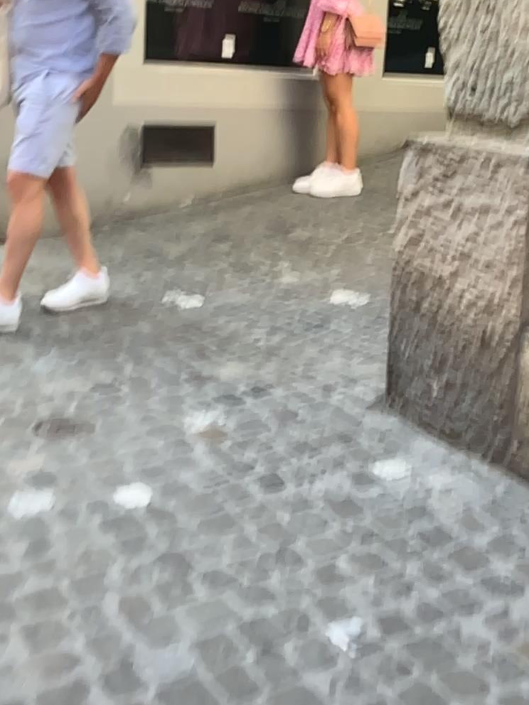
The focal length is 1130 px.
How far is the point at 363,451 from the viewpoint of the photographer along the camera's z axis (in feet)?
10.5

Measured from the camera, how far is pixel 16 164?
4.13 metres

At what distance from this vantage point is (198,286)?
474 cm

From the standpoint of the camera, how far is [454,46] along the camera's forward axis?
10.2 ft

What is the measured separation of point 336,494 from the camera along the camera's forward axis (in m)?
2.94

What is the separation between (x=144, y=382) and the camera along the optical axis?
145 inches

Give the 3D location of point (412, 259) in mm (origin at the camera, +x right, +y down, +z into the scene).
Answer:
(429, -269, 3286)

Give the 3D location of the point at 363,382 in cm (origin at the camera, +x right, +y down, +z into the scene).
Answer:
(32, 10, 368)

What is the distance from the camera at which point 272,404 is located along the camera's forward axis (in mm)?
3511

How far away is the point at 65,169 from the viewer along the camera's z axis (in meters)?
4.26

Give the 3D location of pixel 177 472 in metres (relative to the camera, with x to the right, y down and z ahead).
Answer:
(-0.23, 0.31, 3.04)

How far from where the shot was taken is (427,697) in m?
2.20
